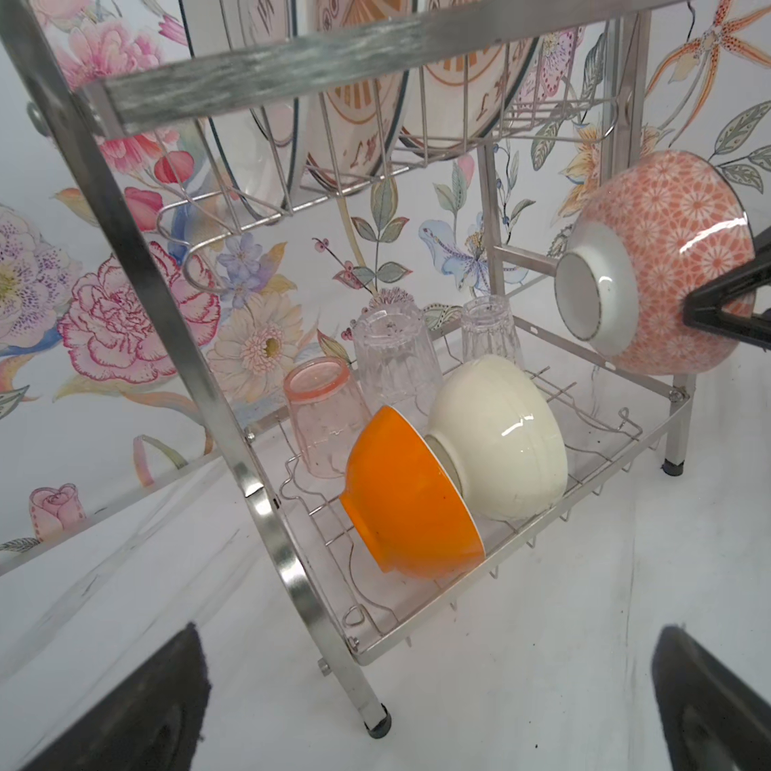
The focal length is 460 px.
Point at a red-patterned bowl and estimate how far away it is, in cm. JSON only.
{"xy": [660, 235], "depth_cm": 21.5}
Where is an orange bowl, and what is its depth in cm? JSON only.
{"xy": [403, 501], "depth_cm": 26.5}
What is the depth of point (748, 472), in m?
0.39
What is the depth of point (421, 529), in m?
0.26
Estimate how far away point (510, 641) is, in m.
0.32
